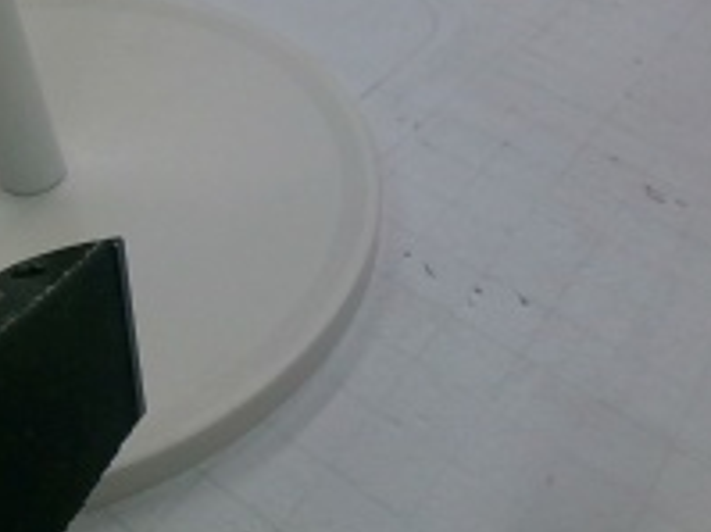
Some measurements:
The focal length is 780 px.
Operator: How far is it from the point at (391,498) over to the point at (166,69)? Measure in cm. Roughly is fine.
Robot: 17
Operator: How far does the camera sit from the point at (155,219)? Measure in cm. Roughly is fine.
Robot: 23
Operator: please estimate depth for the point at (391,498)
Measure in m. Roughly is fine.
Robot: 0.19
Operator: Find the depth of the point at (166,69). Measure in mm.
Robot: 280
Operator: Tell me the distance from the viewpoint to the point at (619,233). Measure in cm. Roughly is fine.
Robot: 26
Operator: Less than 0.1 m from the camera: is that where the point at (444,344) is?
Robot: no
